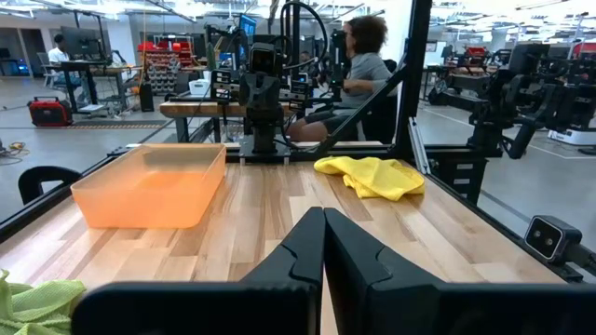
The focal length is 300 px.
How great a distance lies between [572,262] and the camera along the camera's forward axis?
1.240 ft

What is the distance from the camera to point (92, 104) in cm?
498.8

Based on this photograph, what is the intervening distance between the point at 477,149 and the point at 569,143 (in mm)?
5103

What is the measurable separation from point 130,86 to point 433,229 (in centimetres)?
565.9

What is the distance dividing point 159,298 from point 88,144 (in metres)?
4.72

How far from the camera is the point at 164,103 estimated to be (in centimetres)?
177.0

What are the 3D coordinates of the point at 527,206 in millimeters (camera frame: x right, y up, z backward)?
(1941, -305, -2549)

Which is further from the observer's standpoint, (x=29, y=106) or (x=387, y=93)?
(x=29, y=106)

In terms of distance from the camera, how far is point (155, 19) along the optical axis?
447.5cm

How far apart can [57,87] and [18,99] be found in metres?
0.66

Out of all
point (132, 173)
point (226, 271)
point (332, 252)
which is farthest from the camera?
point (132, 173)

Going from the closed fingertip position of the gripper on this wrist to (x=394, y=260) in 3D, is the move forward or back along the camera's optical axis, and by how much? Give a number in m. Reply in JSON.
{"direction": "back", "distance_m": 0.043}

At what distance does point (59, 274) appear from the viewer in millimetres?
360

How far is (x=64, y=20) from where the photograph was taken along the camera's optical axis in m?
4.46

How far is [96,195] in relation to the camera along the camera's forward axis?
0.44 m

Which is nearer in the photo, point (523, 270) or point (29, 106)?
point (523, 270)

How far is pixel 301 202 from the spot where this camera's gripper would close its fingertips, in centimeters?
44.7

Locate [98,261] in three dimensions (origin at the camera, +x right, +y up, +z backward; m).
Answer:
(-0.258, -0.117, -0.382)

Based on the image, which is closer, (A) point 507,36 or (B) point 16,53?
(A) point 507,36

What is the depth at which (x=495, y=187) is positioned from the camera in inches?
115.25

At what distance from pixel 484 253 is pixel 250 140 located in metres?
0.63

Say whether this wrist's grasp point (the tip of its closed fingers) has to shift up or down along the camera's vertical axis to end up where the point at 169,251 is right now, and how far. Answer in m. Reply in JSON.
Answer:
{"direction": "down", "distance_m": 0.091}

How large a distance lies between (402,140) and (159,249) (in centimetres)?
61.7

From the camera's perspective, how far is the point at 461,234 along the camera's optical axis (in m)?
0.46

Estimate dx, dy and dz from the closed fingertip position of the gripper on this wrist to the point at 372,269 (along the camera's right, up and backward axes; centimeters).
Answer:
(0.5, -0.2, 4.6)

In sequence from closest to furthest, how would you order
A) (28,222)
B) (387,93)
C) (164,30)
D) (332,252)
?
(332,252) < (28,222) < (387,93) < (164,30)

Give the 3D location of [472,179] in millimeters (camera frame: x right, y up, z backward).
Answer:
(478, -24, -831)
